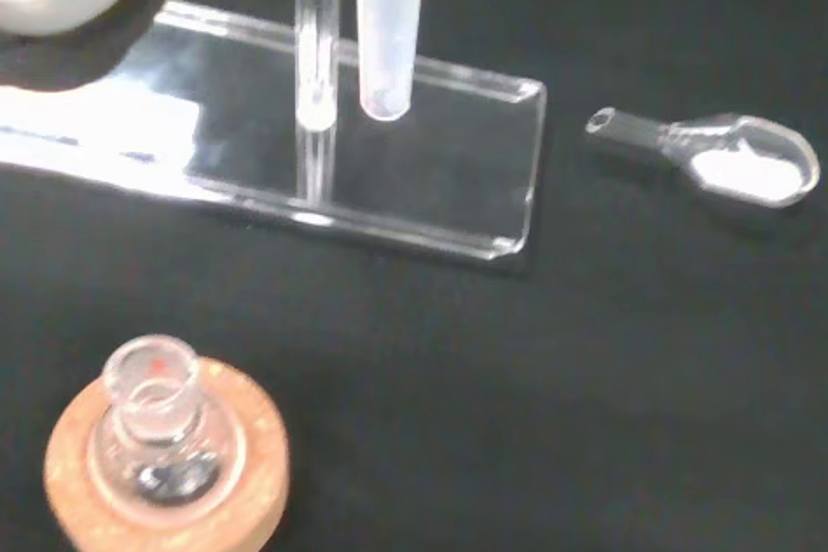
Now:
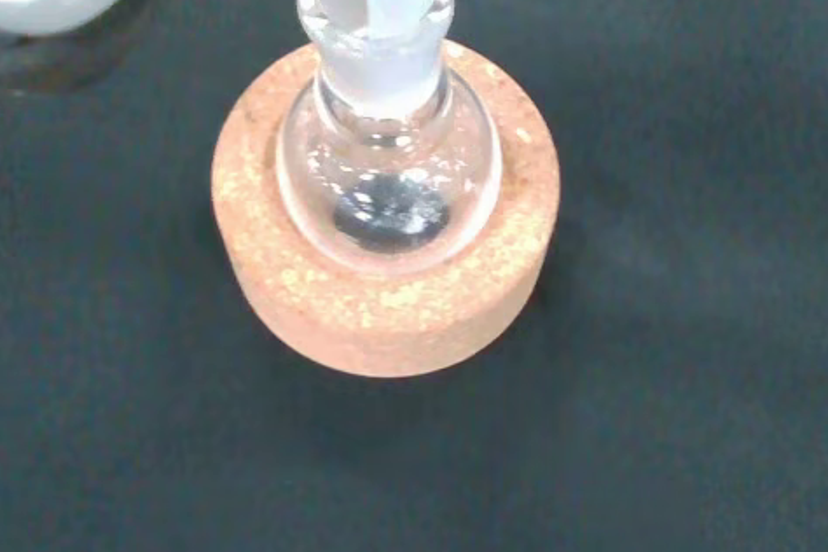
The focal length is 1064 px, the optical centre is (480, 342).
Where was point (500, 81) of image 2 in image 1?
[247, 388]
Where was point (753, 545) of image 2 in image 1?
out of view
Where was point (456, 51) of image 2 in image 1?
[216, 369]
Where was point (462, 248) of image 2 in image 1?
[219, 504]
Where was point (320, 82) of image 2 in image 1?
[115, 412]
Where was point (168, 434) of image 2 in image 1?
out of view
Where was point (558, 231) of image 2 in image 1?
[297, 479]
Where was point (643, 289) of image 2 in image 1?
[356, 516]
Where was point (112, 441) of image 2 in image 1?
out of view
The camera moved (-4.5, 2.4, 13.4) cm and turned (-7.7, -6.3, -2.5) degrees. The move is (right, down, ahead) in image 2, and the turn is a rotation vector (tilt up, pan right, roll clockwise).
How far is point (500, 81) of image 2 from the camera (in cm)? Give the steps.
In image 1: (247, 388)
Lens distortion: small
Corrected for the turn = (247, 388) rotated by (7.7, 6.3, 2.5) degrees = (368, 238)
Disparity in y = 238 - 81 = 157 px
Pixels from centre = 238 - 342 = -104 px
Depth = (focal length × move down - pixels from centre × move ahead) / disparity = (1064 × 2.4 - (-104) × 13.4) / 157 = (2553.6 - (-1393.6)) / 157 = 3947.2 / 157 = 25.1 cm
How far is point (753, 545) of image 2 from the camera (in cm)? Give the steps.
In image 1: out of view, so can't triangulate
Depth by eye ≈ 24.9 cm
